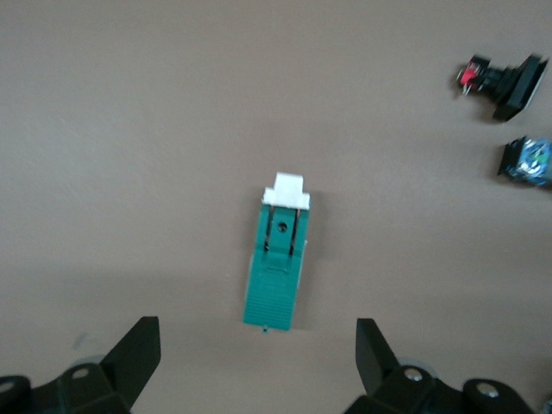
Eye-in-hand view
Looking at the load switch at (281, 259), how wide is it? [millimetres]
43 mm.
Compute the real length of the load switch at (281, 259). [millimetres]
139 mm.
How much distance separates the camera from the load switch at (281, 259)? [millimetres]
294 mm.
